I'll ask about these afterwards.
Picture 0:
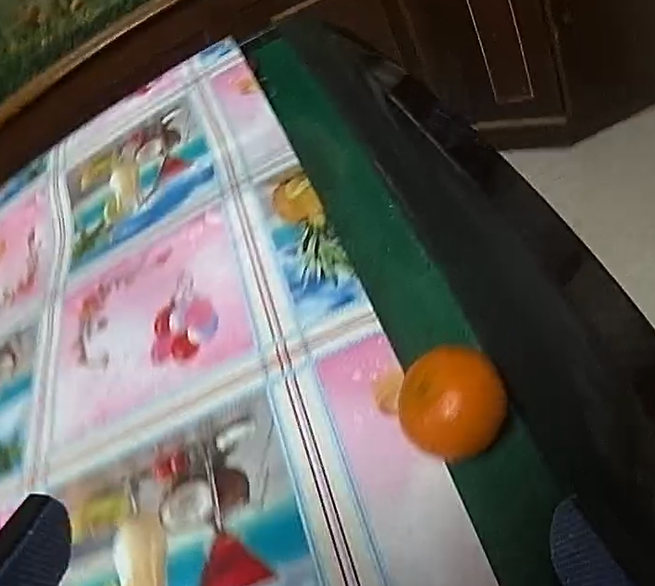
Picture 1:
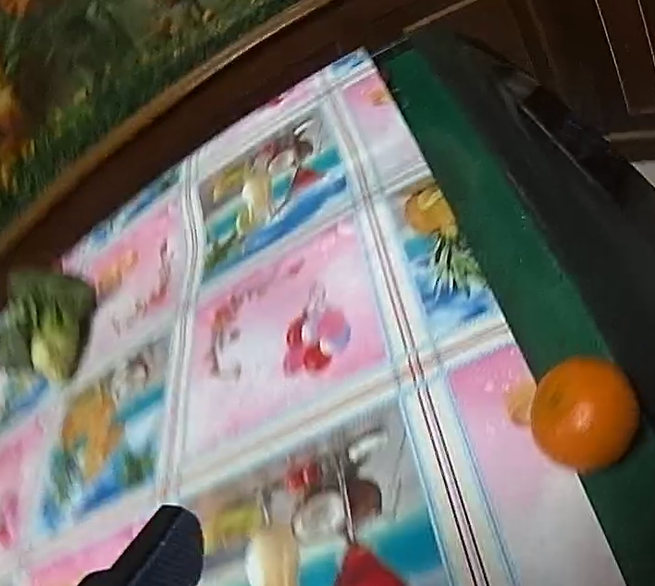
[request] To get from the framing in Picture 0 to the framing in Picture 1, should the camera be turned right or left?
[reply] left
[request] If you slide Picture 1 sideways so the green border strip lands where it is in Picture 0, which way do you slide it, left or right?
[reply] left
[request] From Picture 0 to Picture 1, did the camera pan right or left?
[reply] left
